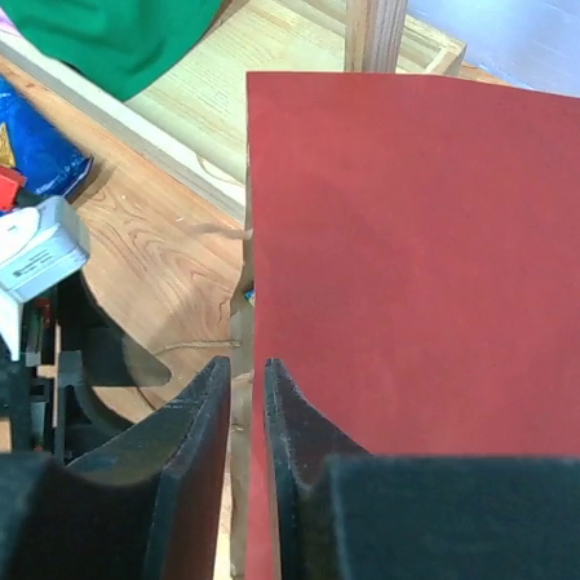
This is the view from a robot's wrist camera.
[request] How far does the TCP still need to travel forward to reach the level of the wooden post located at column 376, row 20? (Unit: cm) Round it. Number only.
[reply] 24
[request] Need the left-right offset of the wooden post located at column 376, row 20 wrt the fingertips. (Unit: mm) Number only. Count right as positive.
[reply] 71
